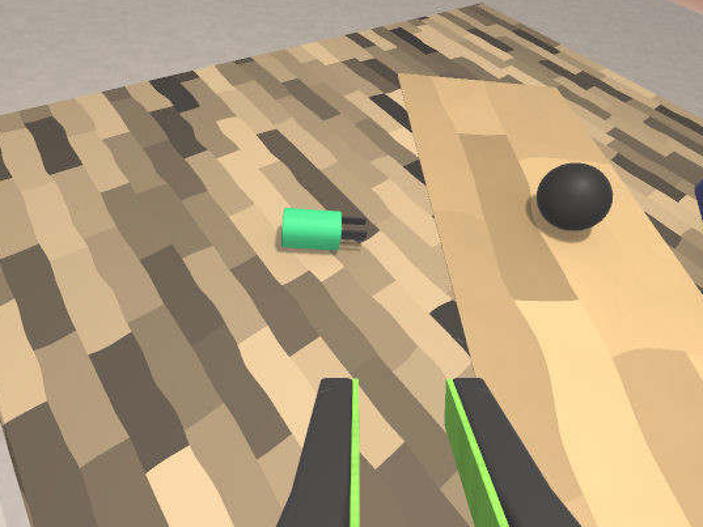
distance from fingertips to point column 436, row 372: 18.3 cm
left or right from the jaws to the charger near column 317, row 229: left
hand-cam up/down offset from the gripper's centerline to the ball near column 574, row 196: up 1.2 cm
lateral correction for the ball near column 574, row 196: right
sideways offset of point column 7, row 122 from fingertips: left 30.7 cm
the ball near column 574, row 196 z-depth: 32.9 cm
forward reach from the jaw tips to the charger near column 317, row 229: 20.3 cm
